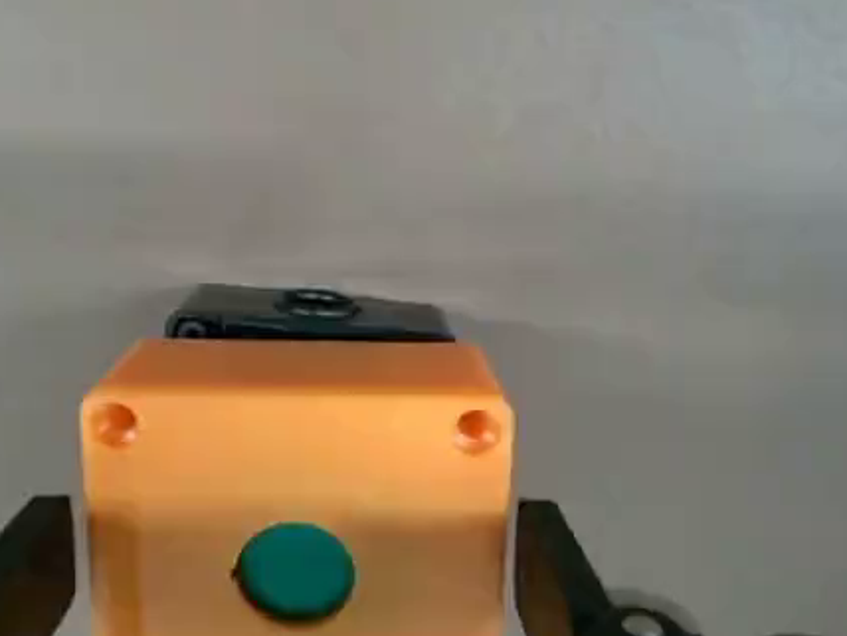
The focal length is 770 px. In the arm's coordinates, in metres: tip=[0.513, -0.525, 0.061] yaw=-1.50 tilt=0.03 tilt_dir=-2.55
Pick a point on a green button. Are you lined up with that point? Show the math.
Green button: pixel (293, 569)
Where the gripper would land: (299, 511)
Gap right in the image ≈ 0.000 m
Gap up in the image ≈ -0.002 m
Image right, in the arm's axes = (cos(yaw), sin(yaw)) = (cos(-1.50), sin(-1.50)) = (0.071, -0.997)
Image up, in the arm's axes = (-sin(yaw), cos(yaw)) = (0.997, 0.071)
Move = gap right × image right + gap up × image up = 0.000 × (0.071, -0.997) + (-0.002) × (0.997, 0.071) = (-0.002, 0.000) m
Target = tip + move = (0.513, -0.525) + (-0.002, 0.000) = (0.511, -0.525) m
Distance to move = √((-0.002)² + 0.000²) = 0.002 m
Lined up (within 0.02 m)? 0.002 < 0.02, so yes
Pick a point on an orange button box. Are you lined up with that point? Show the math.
Orange button box: pixel (297, 460)
Where the gripper would land: (299, 511)
Gap right in the image ≈ 0.001 m
Gap up in the image ≈ 0.019 m
Image right, in the arm's axes = (cos(yaw), sin(yaw)) = (cos(-1.50), sin(-1.50)) = (0.071, -0.997)
Image up, in the arm's axes = (-sin(yaw), cos(yaw)) = (0.997, 0.071)
Move = gap right × image right + gap up × image up = 0.001 × (0.071, -0.997) + 0.019 × (0.997, 0.071) = (0.019, 0.000) m
Target = tip + move = (0.513, -0.525) + (0.019, 0.000) = (0.532, -0.525) m
Distance to move = √(0.019² + 0.000²) = 0.019 m
Lined up (within 0.02 m)? 0.019 < 0.02, so yes
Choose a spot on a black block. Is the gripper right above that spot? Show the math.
Black block: pixel (313, 314)
Where the gripper would land: (299, 511)
Gap right in the image ≈ 0.002 m
Gap up in the image ≈ 0.032 m
Image right, in the arm's axes = (cos(yaw), sin(yaw)) = (cos(-1.50), sin(-1.50)) = (0.071, -0.997)
Image up, in the arm's axes = (-sin(yaw), cos(yaw)) = (0.997, 0.071)
Move = gap right × image right + gap up × image up = 0.002 × (0.071, -0.997) + 0.032 × (0.997, 0.071) = (0.032, 0.000) m
Target = tip + move = (0.513, -0.525) + (0.032, 0.000) = (0.545, -0.525) m
Distance to move = √(0.032² + 0.000²) = 0.032 m
Lined up (within 0.02 m)? 0.032 ≥ 0.02, so no
